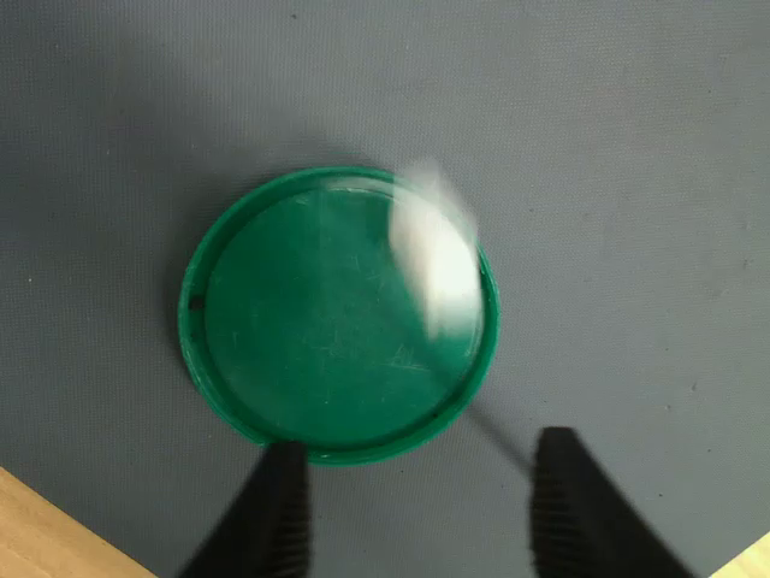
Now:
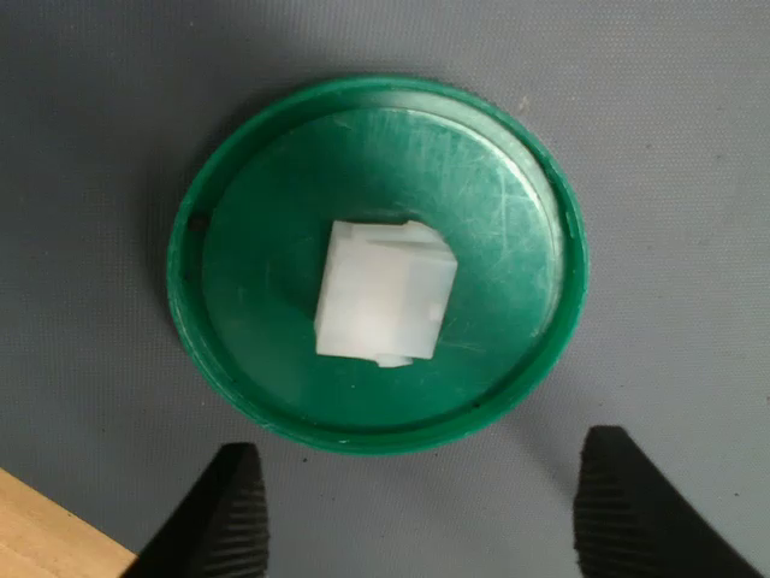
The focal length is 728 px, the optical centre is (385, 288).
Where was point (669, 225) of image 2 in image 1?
[559, 261]
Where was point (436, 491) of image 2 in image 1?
[407, 501]
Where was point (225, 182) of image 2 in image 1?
[219, 251]
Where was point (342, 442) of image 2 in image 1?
[324, 456]
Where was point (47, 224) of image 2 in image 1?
[87, 295]
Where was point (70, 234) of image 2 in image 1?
[104, 301]
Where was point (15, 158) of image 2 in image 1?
[64, 247]
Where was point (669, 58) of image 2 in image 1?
[535, 138]
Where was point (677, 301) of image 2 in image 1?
[577, 321]
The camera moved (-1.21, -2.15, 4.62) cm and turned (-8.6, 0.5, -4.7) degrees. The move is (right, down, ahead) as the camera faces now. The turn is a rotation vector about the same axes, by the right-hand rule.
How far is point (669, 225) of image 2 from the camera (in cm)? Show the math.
Match in image 1: (559, 261)
Lens distortion: small
Corrected for the turn = (559, 261) rotated by (8.6, -0.5, 4.7) degrees = (561, 165)
Shift in x = 561 − 669 = -108 px
Pixels from centre = 561 − 385 = 176 px
Depth = (focal length × move right − pixels from centre × move ahead) ÷ shift = (728 × (-1.21) − 176 × 4.62) ÷ (-108) = (-880.88 − 813.12) ÷ (-108) = -1694 ÷ (-108) = 15.7 cm
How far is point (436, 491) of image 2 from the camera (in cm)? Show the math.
Match in image 1: (407, 501)
Lens distortion: small
Corrected for the turn = (407, 501) rotated by (8.6, -0.5, 4.7) degrees = (387, 387)
Shift in y = 387 − 491 = -104 px
Pixels from centre = 387 − 288 = 99 px
Depth = (focal length × move down − pixels from centre × move ahead) ÷ shift = (728 × (-2.15) − 99 × 4.62) ÷ (-104) = (-1565.2 − 457.38) ÷ (-104) = -2022.58 ÷ (-104) = 19.4 cm
